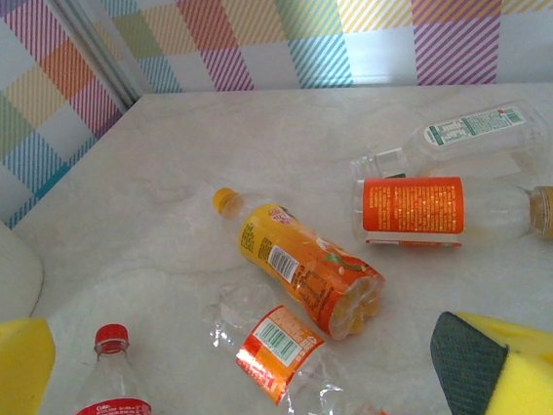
If the wrist turned the camera toward the close bottle at column 450, row 211, would it be turning left or right?

right

If this photo were cropped to just its right half, would most of the orange-label bottle at column 407, row 211 survive the crop?

yes

